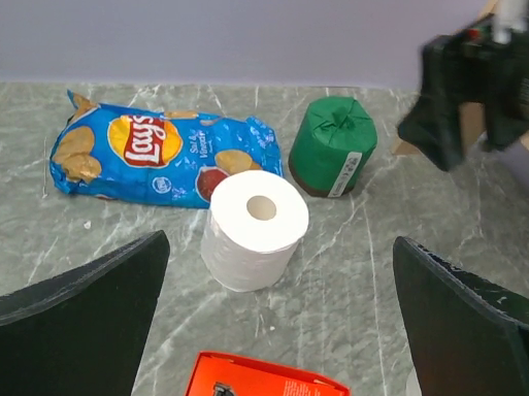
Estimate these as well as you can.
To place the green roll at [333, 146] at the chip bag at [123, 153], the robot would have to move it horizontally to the left in the image.
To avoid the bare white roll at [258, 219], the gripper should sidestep right.
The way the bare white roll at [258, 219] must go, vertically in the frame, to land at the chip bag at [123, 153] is up.
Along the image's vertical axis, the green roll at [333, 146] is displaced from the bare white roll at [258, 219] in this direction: up.
